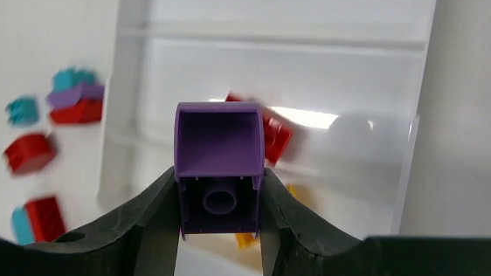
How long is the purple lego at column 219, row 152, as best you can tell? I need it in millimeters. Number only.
52
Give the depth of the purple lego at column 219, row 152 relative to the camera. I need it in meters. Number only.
0.124
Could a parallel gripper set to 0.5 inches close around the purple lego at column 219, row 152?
Nope
